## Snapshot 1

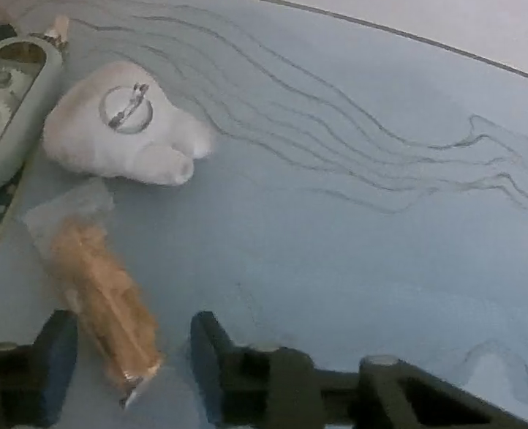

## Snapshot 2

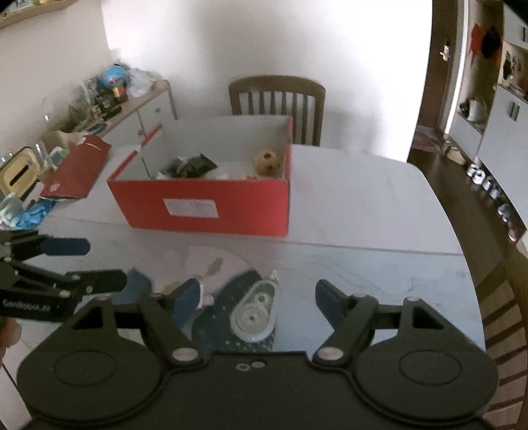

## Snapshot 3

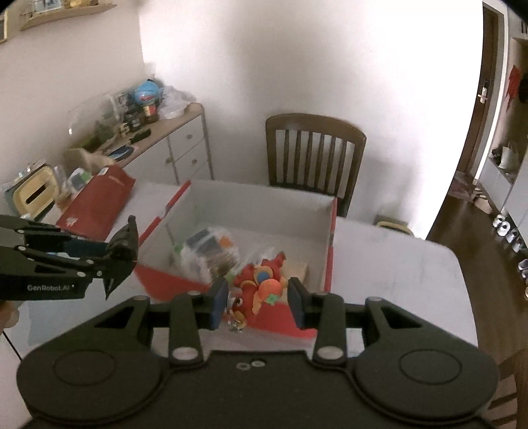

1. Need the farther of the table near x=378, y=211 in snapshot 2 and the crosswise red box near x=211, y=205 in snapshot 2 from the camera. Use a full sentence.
Between the table near x=378, y=211 in snapshot 2 and the crosswise red box near x=211, y=205 in snapshot 2, the greater distance from the camera belongs to the table.
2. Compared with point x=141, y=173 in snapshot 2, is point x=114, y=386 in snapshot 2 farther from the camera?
no
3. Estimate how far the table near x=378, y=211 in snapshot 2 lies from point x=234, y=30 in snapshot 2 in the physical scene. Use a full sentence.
The 3D distance between point x=234, y=30 in snapshot 2 and the table near x=378, y=211 in snapshot 2 comes to 101.5 cm.
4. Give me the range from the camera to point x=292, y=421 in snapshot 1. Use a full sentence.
Point x=292, y=421 in snapshot 1 lies at roughly 7.5 cm from the camera.
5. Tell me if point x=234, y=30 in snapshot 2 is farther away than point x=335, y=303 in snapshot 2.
yes
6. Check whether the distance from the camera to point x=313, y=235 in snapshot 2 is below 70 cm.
yes
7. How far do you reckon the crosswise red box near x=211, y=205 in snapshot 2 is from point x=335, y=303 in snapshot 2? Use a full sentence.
The crosswise red box near x=211, y=205 in snapshot 2 and point x=335, y=303 in snapshot 2 are 25.8 cm apart.
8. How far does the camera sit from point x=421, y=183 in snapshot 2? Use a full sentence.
The distance between the lens and point x=421, y=183 in snapshot 2 is 44.3 cm.
